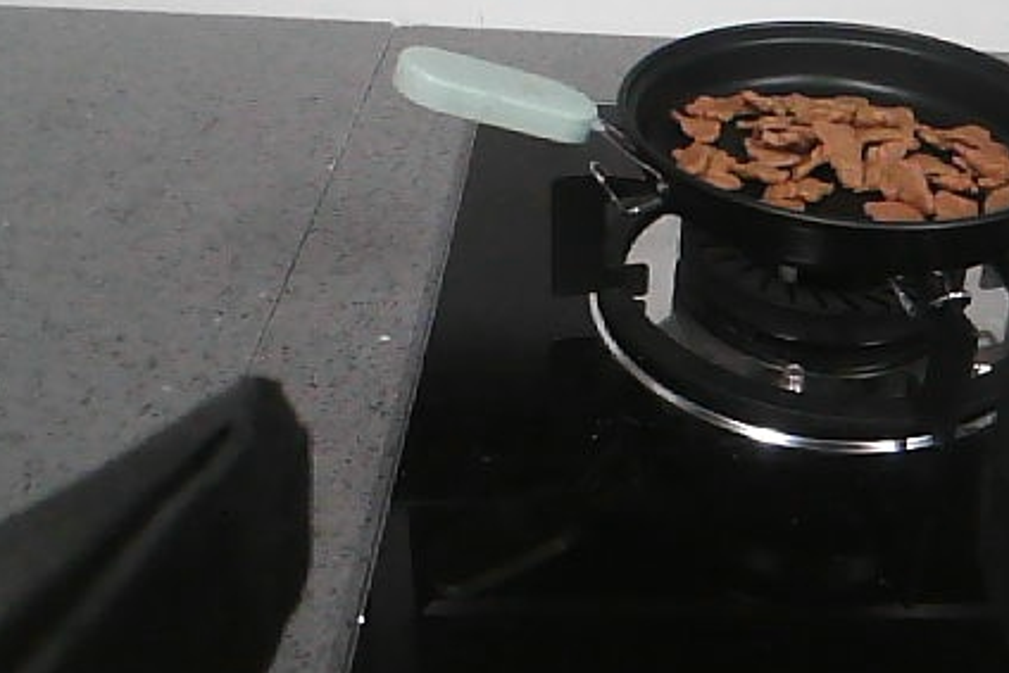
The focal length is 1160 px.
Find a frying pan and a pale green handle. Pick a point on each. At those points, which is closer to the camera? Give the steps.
Frying pan: at (953, 84), depth ~ 46.8 cm
Pale green handle: at (467, 86), depth ~ 35.3 cm
Depths: 35.3 < 46.8
Closer to the camera: pale green handle
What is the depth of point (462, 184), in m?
0.531
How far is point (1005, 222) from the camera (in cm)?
35.8
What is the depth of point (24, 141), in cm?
53.6
